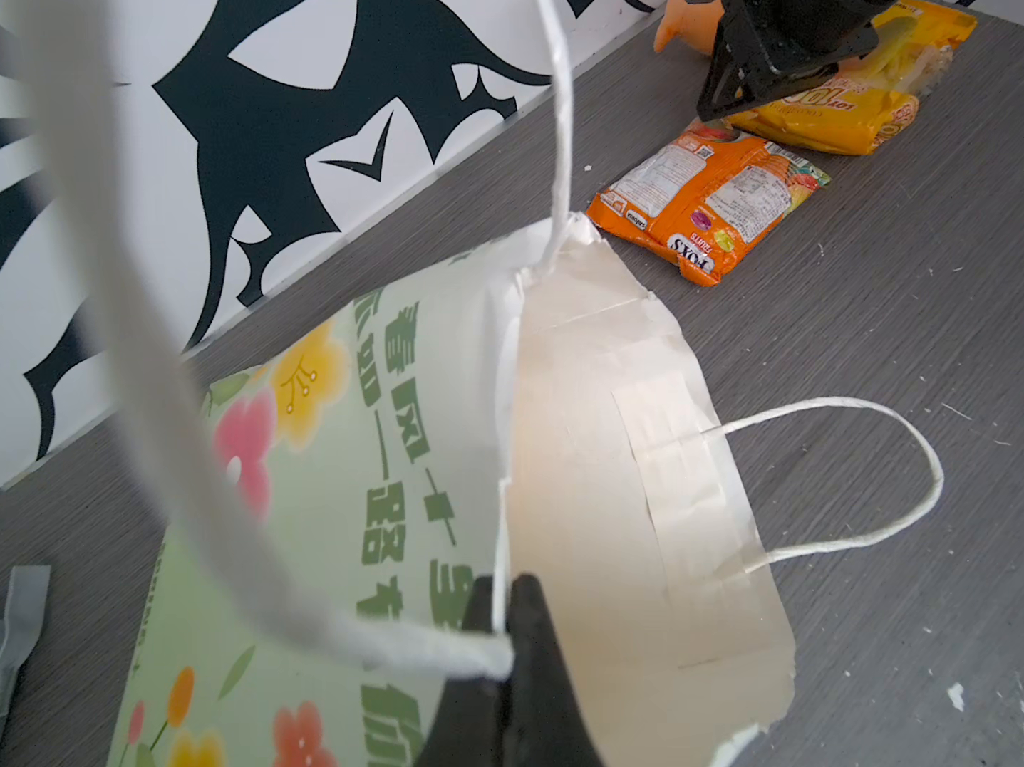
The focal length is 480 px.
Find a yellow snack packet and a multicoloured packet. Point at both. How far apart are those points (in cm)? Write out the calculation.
Yellow snack packet: pixel (857, 110), depth ≈ 37.4 cm
Multicoloured packet: pixel (700, 202), depth ≈ 38.3 cm
Difference in the image plane ≈ 13.6 cm
Depth difference = 38.3 − 37.4 = 0.9 cm
Distance = √(difference in the image plane² + depth difference²) = √(13.6² + 0.9²) = 13.6 cm
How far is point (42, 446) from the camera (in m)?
0.440
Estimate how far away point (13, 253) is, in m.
0.349
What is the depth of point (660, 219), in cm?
39.1
